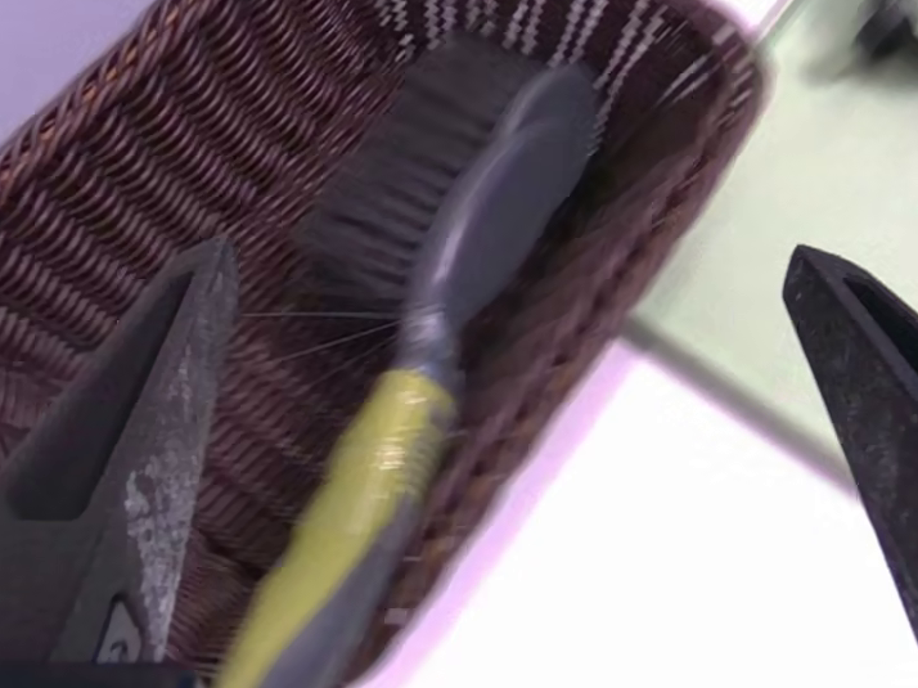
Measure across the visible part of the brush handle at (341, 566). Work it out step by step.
Physical size ≈ 3.0 cm
Opposite edges: (291, 541), (386, 588)
Size in pixels = √((386 - 291)² + (588 - 541)²) = 106 px
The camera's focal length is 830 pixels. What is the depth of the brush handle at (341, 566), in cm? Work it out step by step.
Depth = focal length · physical size / size in pixels = 830 · 3.0 / 106 = 23.5 cm
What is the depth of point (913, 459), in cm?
9.2
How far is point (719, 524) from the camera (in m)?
0.333
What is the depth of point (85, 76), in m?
0.286
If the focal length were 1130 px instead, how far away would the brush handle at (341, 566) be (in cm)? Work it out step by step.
Depth = focal length · physical size / size in pixels = 1130 · 3.0 / 106 = 32.0 cm
